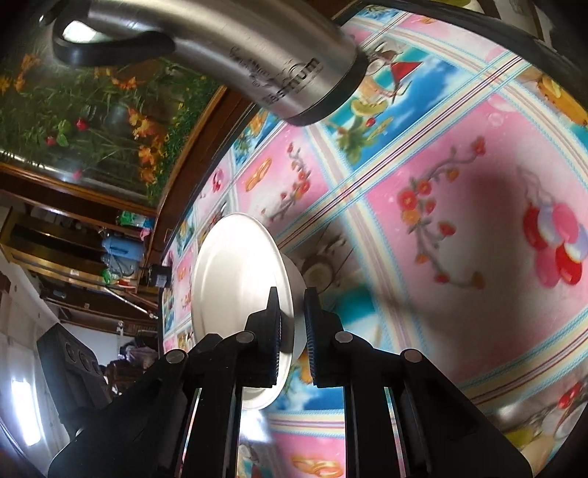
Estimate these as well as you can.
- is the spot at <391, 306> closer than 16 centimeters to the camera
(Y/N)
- Y
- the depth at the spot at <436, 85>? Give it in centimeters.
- Depth: 10.5 centimeters.
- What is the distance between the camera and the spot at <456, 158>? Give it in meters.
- Depth: 0.095 meters.
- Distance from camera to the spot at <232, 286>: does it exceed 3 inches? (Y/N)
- Y
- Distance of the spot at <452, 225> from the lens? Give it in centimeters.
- It's 9.4 centimeters away.
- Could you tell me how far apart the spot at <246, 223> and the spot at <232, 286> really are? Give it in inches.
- Estimated: 2.3 inches.
